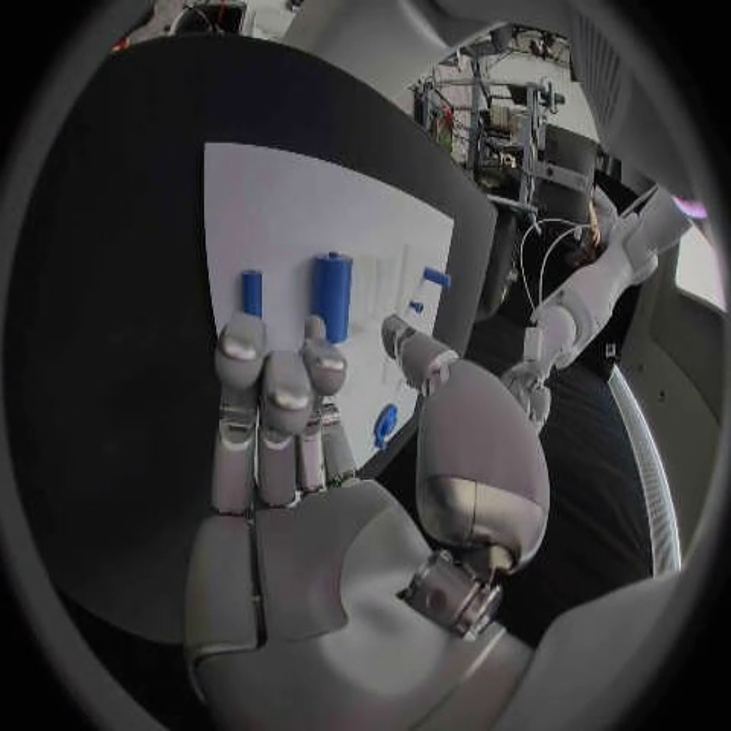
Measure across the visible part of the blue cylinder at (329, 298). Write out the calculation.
Actual span: about 3.0 cm
Edges: (312, 298), (349, 298)
Span in pixels = 349 - 312 = 37 px
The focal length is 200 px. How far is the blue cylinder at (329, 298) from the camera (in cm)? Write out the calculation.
Distance from the camera = focal length * actual span / span in pixels = 200 * 3.0 / 37 = 16.2 cm
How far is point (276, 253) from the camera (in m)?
0.139
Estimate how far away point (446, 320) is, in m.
0.477
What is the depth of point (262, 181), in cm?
11.0
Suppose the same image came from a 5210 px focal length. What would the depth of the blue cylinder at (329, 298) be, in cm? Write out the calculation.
Distance from the camera = focal length * actual span / span in pixels = 5210 * 3.0 / 37 = 422.4 cm
